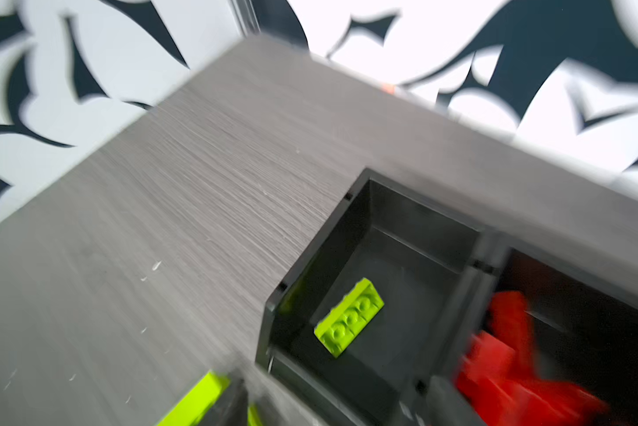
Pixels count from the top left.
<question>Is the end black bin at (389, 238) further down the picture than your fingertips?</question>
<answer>no</answer>
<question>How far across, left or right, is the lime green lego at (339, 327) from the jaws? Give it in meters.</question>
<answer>left by 0.007 m</answer>
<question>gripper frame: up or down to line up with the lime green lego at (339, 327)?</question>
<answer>down</answer>
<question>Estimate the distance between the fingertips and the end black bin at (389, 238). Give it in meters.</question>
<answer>0.234 m</answer>
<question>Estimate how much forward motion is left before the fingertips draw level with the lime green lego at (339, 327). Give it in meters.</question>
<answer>0.134 m</answer>
